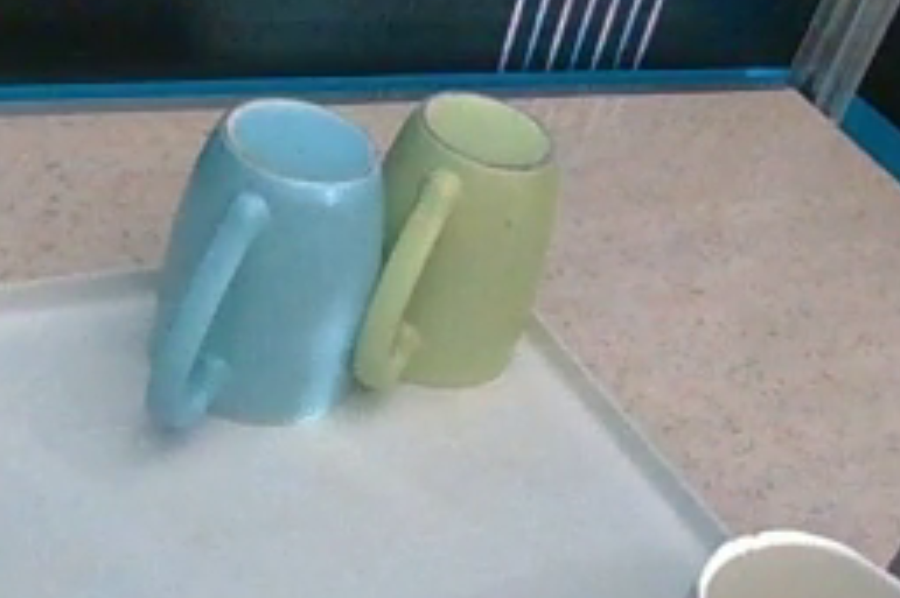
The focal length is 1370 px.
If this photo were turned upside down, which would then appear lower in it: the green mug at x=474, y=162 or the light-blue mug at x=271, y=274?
the green mug
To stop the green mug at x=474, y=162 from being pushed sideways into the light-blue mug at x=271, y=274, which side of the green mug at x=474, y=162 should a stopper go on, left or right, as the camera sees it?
left
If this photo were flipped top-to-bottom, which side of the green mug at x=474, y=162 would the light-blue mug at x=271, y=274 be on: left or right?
left
